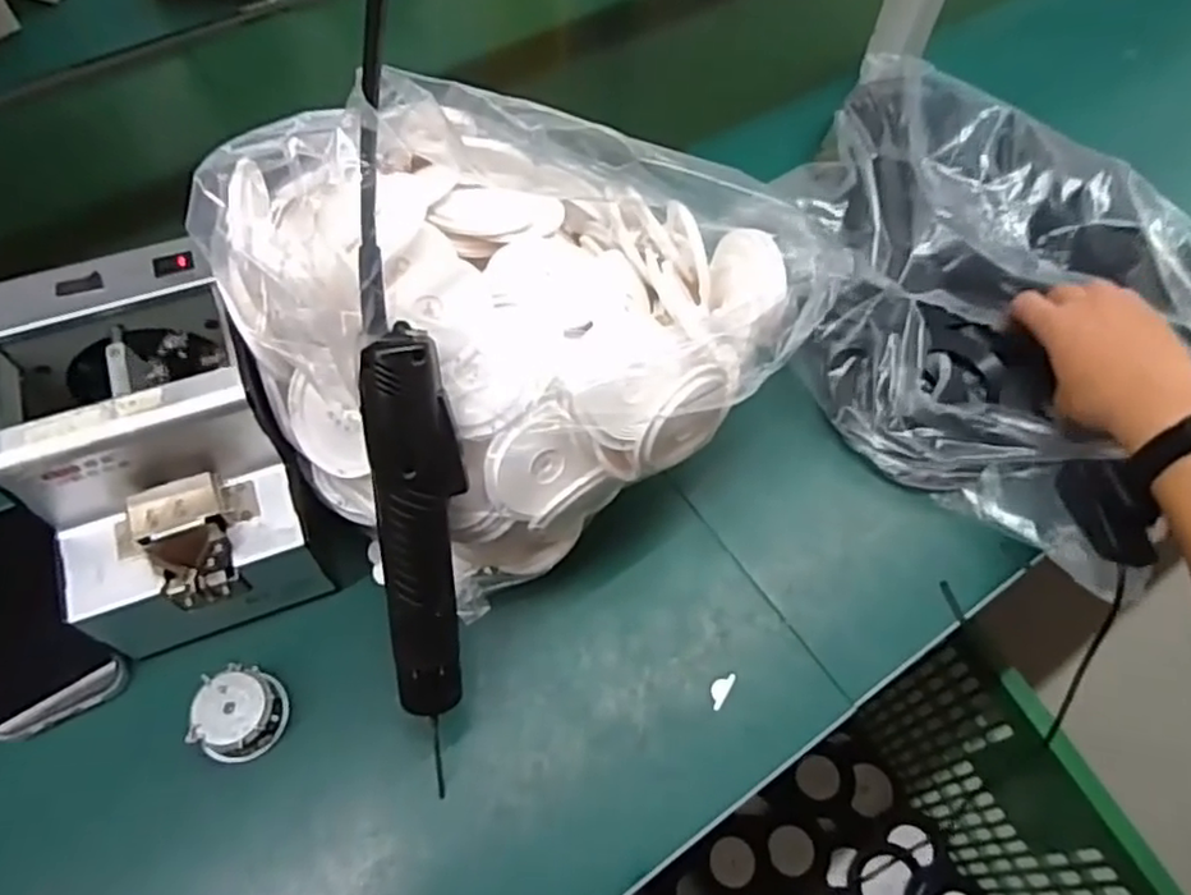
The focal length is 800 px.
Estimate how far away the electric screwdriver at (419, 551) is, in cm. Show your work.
Opposite edges: (396, 323), (448, 711)
True size parallel to the image plane ≈ 20.3 cm
Size in pixels = √((448 − 396)² + (711 − 323)²) = 391 px
Distance from the camera = focal length × true size ÷ size in pixels = 800 × 20.3 ÷ 391 = 41.5 cm
